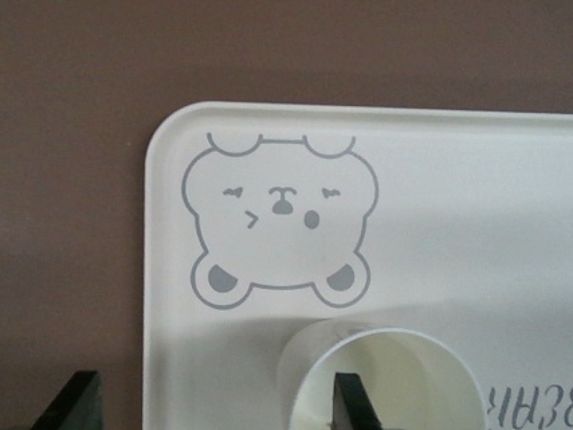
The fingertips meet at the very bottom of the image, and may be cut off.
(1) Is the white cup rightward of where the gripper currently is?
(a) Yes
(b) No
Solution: a
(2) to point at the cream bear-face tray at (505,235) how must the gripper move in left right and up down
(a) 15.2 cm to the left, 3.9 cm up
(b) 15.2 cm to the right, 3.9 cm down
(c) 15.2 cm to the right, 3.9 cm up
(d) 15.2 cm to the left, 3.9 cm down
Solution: c
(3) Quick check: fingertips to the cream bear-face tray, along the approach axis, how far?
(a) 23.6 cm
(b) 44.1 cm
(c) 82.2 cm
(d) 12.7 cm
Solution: d
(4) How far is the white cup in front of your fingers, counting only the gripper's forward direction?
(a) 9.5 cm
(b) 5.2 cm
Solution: a
